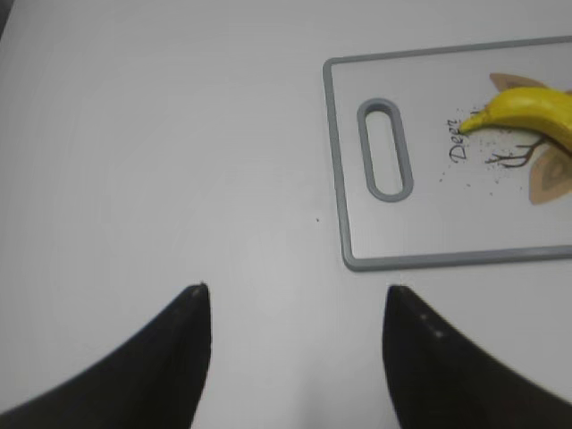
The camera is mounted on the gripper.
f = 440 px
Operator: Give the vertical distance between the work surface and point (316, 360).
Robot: about 0.0 centimetres
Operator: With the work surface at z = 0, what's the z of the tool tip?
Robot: about 23.0 centimetres
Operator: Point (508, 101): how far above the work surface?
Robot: about 3.0 centimetres
